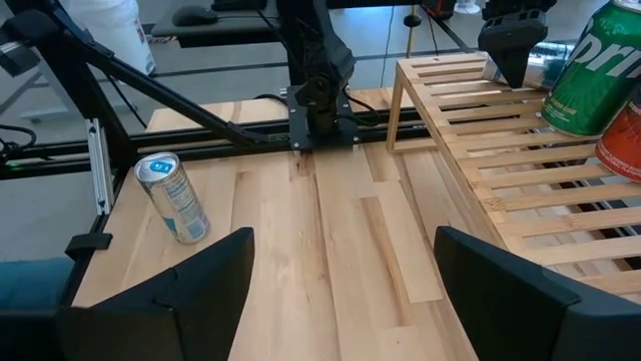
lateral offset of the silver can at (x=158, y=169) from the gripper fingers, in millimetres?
197mm to the left.
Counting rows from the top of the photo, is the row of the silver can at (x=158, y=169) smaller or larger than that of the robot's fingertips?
Smaller.
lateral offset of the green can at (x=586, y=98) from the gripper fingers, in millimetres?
246mm to the right.
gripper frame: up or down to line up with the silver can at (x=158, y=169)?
Down.
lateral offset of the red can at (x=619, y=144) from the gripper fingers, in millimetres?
259mm to the right.
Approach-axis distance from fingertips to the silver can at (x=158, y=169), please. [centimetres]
About 26.5cm.
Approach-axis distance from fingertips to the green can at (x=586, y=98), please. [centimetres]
About 21.9cm.
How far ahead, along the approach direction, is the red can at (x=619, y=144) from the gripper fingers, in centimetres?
About 18.4cm.
